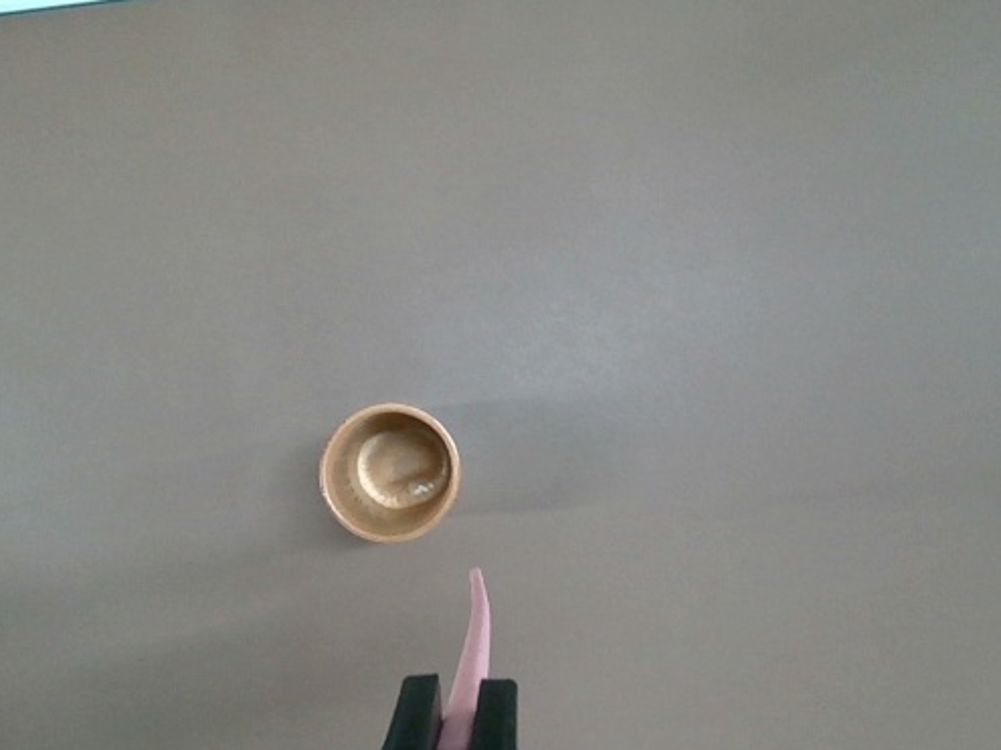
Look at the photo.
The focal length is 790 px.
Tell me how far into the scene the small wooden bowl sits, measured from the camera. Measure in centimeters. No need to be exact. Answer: 56cm
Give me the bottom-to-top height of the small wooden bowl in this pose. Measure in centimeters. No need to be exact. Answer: 10cm
